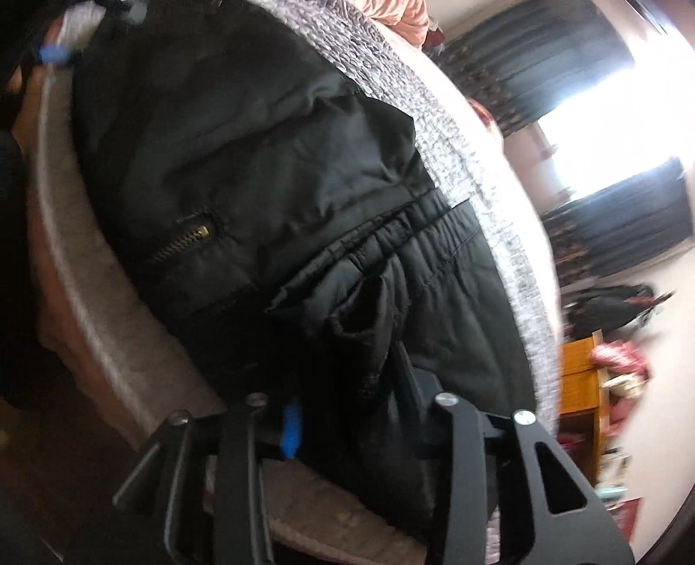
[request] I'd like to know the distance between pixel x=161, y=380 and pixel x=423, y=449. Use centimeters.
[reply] Approx. 11.4 cm.
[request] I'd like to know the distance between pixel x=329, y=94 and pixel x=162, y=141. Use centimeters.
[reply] Approx. 14.2 cm.
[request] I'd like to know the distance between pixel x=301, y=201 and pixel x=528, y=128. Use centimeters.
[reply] Approx. 346.6 cm.
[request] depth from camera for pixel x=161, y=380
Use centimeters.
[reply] Approx. 9.7 cm.
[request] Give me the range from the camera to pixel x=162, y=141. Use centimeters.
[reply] Approx. 10.0 cm.
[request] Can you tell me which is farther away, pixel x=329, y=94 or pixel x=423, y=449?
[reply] Pixel x=329, y=94.
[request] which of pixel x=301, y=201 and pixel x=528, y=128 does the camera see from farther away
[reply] Pixel x=528, y=128.
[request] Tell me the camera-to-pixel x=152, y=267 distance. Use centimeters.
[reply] Approx. 10.0 cm.
